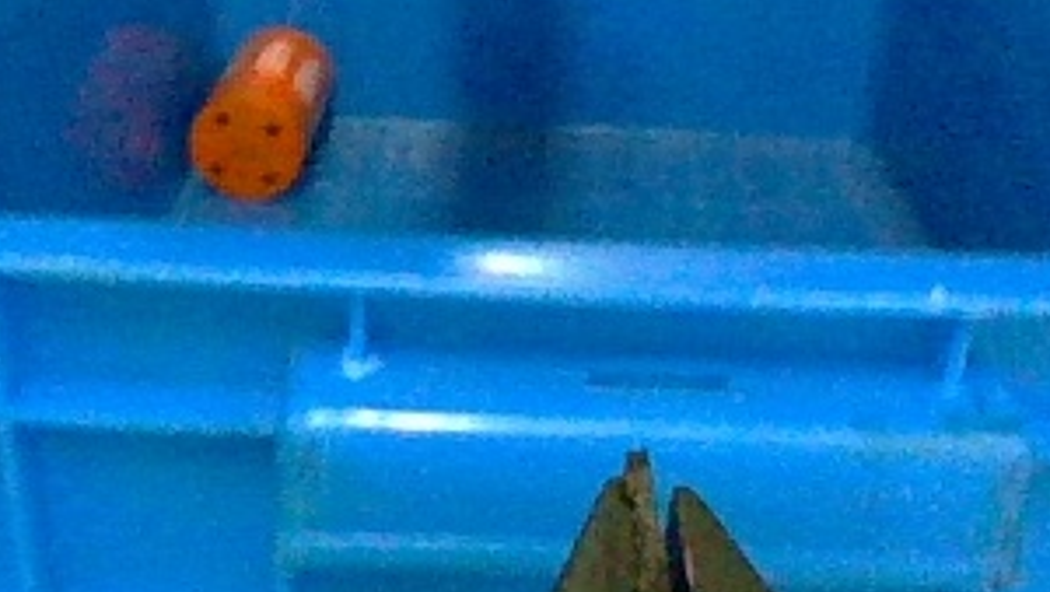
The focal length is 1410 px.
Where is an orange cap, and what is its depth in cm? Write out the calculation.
Location: (257, 124)
Opposite edges: (224, 193), (304, 33)
Size in pixels = sqrt((304 - 224)**2 + (193 - 33)**2) = 179 px
True size ~ 7.1 cm
Depth = focal length * true size / size in pixels = 1410 * 7.1 / 179 = 55.9 cm
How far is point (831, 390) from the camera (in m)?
0.196
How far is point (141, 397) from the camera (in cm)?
20.2
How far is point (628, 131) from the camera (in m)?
0.627
